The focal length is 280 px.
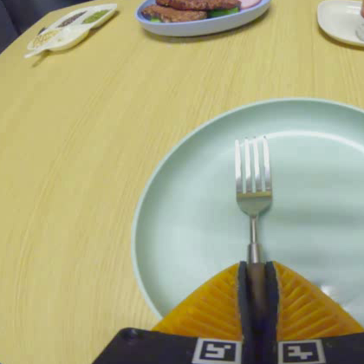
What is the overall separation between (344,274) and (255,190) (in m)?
0.083

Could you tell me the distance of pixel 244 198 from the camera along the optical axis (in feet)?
0.565

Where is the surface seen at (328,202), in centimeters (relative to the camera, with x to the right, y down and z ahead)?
(9.1, 1.7, 16.1)

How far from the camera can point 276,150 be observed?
18.8 centimetres

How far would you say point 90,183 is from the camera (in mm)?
226

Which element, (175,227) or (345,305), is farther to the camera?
(175,227)

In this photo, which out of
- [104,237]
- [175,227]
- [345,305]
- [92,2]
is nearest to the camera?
[345,305]

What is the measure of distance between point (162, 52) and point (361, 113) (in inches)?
9.51

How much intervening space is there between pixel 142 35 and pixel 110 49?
0.164 ft

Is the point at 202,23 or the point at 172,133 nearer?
the point at 172,133

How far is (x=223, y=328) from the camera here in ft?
0.287

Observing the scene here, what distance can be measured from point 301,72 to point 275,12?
167 millimetres

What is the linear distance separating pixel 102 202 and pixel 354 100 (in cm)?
23.6

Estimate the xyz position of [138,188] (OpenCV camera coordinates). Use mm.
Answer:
(-33, 6, 212)

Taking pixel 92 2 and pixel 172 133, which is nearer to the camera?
pixel 172 133

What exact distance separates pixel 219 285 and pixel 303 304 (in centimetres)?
4.0

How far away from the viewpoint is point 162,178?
0.176 metres

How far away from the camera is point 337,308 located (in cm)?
8.8

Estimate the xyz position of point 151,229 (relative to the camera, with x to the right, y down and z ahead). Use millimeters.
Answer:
(-20, 33, 167)

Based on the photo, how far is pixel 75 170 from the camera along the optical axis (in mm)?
238

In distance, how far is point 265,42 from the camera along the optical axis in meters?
0.270

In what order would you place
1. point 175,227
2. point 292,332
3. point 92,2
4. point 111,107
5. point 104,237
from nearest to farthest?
point 292,332 < point 175,227 < point 104,237 < point 111,107 < point 92,2

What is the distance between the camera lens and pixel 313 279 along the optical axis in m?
0.141
